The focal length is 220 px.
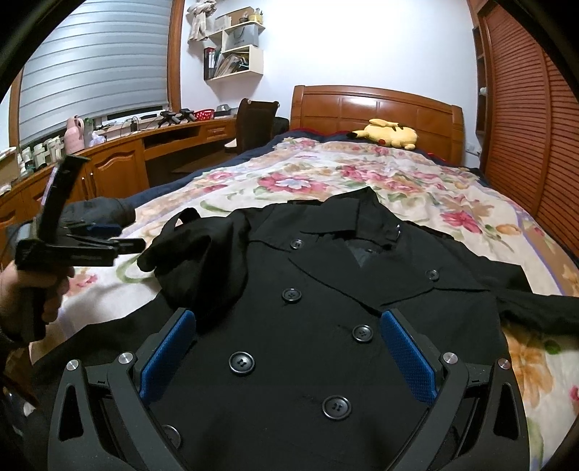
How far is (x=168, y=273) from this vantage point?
0.813ft

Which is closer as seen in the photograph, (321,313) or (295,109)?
(321,313)

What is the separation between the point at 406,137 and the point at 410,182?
716 millimetres

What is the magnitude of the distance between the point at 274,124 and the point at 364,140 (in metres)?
0.642

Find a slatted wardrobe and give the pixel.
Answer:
(536, 127)

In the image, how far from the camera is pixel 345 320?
0.777ft

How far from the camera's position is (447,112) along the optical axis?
112.7cm

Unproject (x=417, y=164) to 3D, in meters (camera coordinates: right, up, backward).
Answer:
(0.719, 0.470, -1.048)

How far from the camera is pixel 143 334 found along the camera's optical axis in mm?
200

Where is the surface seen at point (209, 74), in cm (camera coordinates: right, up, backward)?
(-71.9, 159.0, -151.4)

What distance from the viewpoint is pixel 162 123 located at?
1.243 metres

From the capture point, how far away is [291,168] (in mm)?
820

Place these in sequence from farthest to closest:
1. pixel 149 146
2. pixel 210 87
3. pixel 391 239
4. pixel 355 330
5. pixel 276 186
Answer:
pixel 210 87 > pixel 149 146 > pixel 276 186 > pixel 391 239 > pixel 355 330

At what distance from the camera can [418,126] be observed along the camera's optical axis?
4.137 ft

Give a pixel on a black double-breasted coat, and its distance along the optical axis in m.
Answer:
[326, 297], 0.266 m

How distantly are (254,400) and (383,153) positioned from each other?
1397 millimetres

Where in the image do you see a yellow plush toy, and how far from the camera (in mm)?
(391, 134), 1241 mm

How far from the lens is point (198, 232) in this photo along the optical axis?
245 millimetres

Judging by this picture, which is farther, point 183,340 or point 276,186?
point 276,186

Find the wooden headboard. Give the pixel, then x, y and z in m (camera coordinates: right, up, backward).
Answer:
(376,109), at (0.654, 1.031, -1.343)

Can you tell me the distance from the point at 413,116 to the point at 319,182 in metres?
1.229

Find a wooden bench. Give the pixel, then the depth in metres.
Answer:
(119,152), 0.849 metres

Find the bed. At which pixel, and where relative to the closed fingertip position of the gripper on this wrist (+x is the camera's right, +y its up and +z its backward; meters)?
(470, 203), offset (0.624, 0.193, -0.445)
